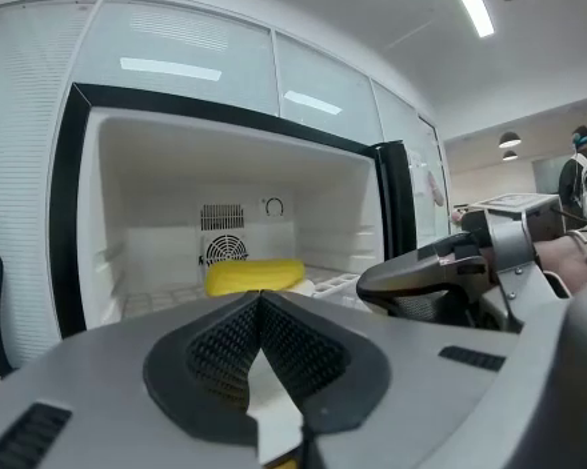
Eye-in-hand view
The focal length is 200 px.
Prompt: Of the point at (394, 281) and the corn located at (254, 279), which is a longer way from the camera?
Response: corn located at (254, 279)

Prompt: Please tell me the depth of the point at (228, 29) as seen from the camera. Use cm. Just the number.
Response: 74.5

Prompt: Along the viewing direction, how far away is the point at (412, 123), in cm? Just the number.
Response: 208.3

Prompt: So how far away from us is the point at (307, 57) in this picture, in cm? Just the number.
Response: 108.7

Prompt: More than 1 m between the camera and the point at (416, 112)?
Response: Yes.

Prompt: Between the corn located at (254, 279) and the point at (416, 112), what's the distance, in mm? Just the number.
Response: 3110

